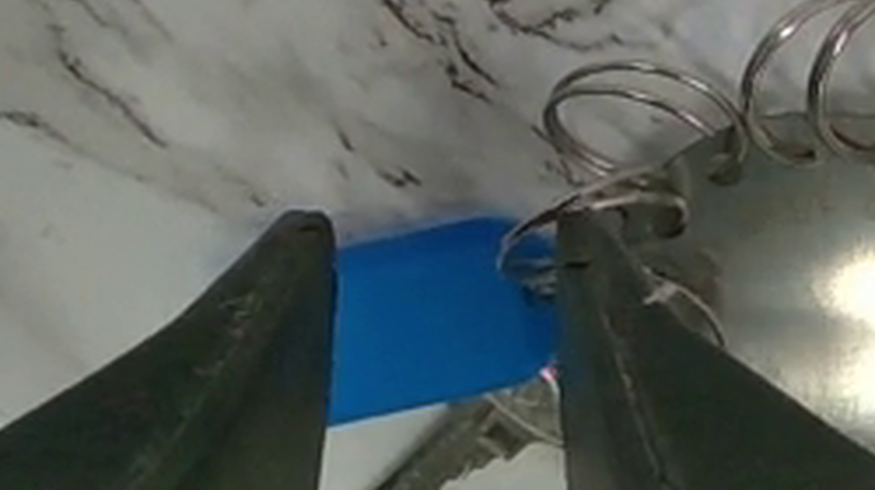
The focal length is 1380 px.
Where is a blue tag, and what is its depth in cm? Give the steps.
Pixel: (435, 330)
Opposite edges: (415, 233), (450, 401)
Span in pixels = √((450 - 415)² + (401 - 233)²) = 172 px
Real span ≈ 2.2 cm
Depth = focal length × real span / span in pixels = 1380 × 2.2 / 172 = 17.7 cm
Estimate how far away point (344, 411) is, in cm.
17.3
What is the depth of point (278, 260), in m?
0.127
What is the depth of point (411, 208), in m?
0.174
